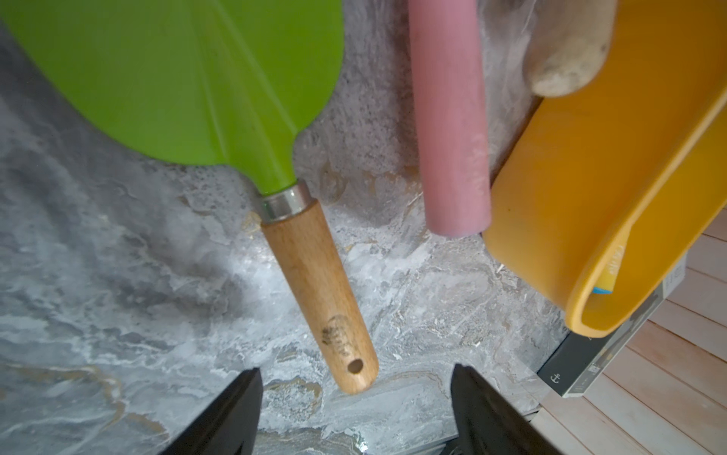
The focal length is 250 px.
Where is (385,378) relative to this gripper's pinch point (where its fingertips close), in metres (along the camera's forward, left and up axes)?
(0.095, -0.022, -0.052)

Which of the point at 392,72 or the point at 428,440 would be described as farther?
the point at 428,440

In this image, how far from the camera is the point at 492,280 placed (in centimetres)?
20.3

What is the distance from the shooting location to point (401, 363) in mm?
191

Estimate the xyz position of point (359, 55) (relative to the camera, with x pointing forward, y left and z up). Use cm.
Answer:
(8.7, -0.1, 5.7)

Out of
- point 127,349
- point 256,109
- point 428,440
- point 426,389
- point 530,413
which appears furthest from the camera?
point 530,413

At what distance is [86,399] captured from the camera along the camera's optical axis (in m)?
0.094

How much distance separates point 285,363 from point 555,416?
2.422 feet

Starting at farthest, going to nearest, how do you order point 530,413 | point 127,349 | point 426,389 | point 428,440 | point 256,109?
point 530,413 → point 428,440 → point 426,389 → point 127,349 → point 256,109

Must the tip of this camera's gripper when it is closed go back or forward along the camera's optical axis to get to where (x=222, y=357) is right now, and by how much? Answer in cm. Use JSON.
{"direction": "forward", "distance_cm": 1.8}

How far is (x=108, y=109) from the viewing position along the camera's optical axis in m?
0.061

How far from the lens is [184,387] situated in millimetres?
111

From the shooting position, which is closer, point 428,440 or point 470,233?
point 470,233

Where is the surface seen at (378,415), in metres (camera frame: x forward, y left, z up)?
(0.211, -0.019, -0.142)

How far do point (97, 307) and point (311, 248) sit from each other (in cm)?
7.2

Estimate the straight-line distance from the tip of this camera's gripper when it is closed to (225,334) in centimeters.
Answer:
5.9

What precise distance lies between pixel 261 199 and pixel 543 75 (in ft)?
0.324

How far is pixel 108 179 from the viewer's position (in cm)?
7.0

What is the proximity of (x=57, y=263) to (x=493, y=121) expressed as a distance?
0.578 ft

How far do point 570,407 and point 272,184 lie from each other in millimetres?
793

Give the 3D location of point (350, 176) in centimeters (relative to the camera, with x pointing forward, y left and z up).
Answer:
(10.5, 0.3, 2.2)

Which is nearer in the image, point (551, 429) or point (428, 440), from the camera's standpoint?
point (428, 440)

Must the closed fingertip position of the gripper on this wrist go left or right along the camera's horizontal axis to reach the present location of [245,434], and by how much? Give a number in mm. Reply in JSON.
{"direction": "left", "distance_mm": 36}

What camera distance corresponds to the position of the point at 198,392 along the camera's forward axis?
0.116 m

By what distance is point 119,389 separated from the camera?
98 mm

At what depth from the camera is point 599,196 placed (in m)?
0.107

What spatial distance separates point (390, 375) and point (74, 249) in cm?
18.6
